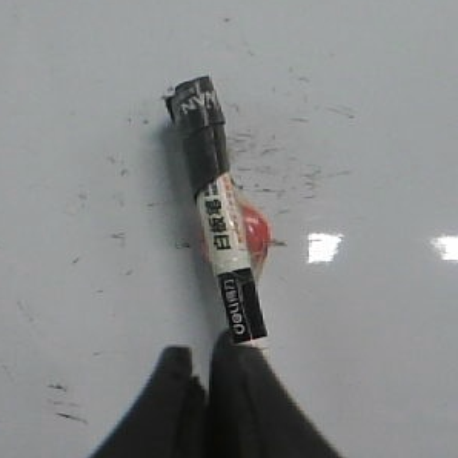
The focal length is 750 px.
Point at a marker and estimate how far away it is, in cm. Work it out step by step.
Pixel: (194, 108)
Opposite edges: (200, 220), (241, 209)
Span in the image = sqrt((241 - 200)^2 + (220 - 209)^2) = 42 px
Actual span: about 1.7 cm
Distance from the camera = focal length * actual span / span in the image = 750 * 1.7 / 42 = 30.4 cm
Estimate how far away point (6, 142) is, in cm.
32.9
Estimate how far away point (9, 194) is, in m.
0.326
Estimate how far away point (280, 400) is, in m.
0.102
